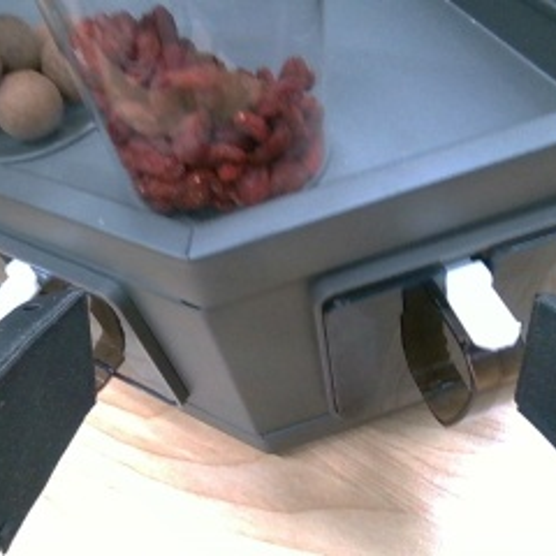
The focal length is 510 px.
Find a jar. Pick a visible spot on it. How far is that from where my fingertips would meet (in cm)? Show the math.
Where the fingertips would meet: pixel (300, 307), depth ≈ 11.2 cm
Jar: pixel (198, 68), depth ≈ 10.4 cm
Forward = object depth - fingertip depth = 10.4 - 11.2 = -0.8 cm
Right of the fingertips ≈ -2.2 cm
Down from the fingertips ≈ -5.0 cm
Straight-line distance = sqrt(forward^2 + right^2 + down^2) = sqrt((-0.8)^2 + (-2.2)^2 + (-5.0)^2) = 5.5 cm
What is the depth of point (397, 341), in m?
0.154
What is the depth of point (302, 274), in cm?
12.3
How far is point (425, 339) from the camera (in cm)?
15.4
